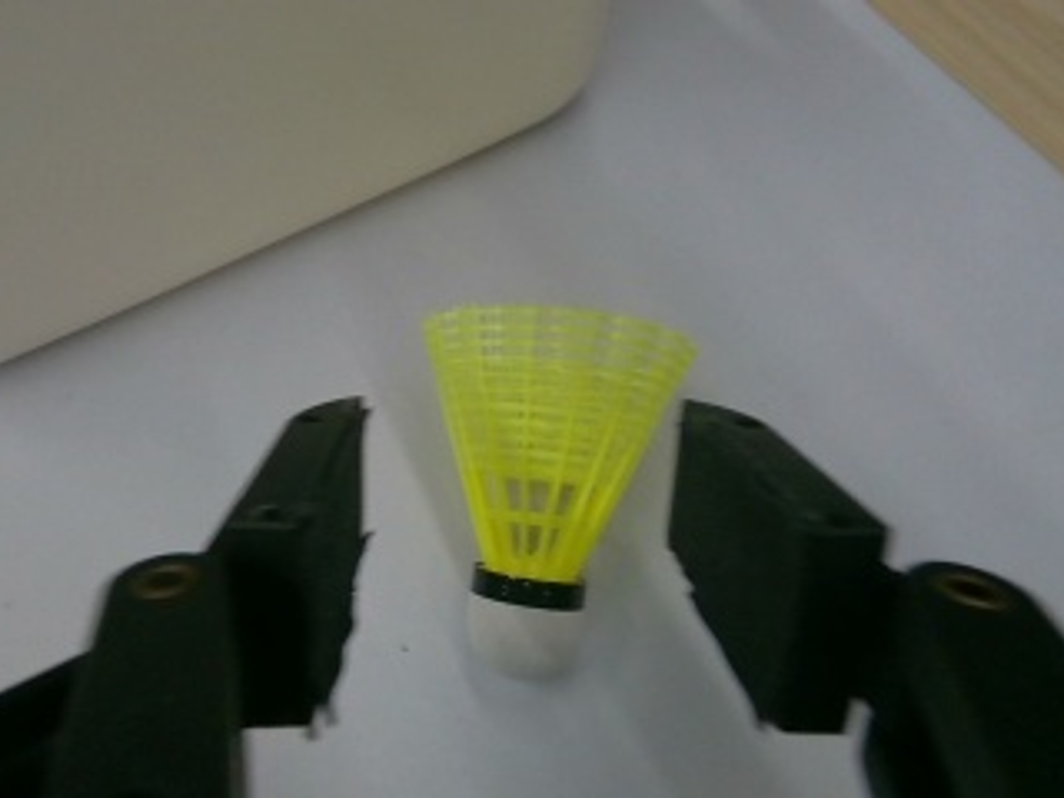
[INFO] the yellow plastic shuttlecock at [560, 374] / the white rounded cap at [523, 640] distance: 6 centimeters
[INFO] the yellow plastic shuttlecock depth estimate: 16 centimeters
